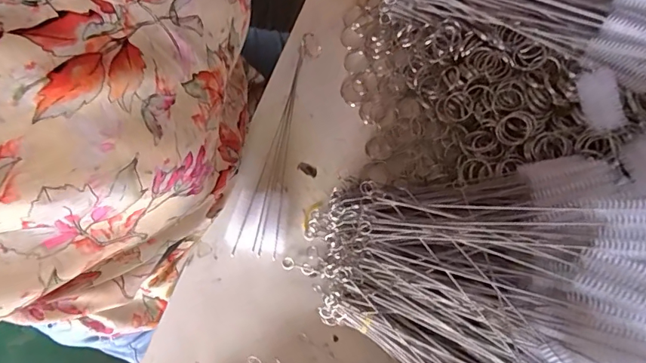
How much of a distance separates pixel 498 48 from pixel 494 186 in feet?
0.41

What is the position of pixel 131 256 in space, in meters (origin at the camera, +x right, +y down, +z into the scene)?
(-0.139, 0.055, 0.311)

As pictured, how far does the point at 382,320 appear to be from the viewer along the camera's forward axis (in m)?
0.34

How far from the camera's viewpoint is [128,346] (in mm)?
444

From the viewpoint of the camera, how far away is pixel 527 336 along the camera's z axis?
0.30 m

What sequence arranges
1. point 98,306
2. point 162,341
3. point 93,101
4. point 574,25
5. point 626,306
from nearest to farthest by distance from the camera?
point 93,101 < point 626,306 < point 98,306 < point 162,341 < point 574,25

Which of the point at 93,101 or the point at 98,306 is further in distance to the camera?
the point at 98,306

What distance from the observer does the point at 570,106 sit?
39.7 centimetres

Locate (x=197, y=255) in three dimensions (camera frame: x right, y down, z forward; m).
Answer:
(-0.110, 0.065, 0.380)

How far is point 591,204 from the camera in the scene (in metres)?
0.31

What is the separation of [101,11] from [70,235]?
111mm

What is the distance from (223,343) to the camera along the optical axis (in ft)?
1.20

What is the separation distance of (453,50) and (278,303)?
27.3 centimetres

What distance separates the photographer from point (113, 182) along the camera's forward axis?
0.21m

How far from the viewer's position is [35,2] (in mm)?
160

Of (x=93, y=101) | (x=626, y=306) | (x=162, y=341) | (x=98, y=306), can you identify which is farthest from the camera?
(x=162, y=341)

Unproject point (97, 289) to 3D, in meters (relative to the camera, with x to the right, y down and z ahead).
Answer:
(-0.174, 0.083, 0.328)

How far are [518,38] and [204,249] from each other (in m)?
0.33

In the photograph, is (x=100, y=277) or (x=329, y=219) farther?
(x=329, y=219)

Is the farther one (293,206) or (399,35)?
(399,35)

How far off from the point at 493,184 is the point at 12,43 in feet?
1.13

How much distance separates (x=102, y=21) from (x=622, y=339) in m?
0.34

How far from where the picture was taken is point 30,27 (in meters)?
0.16
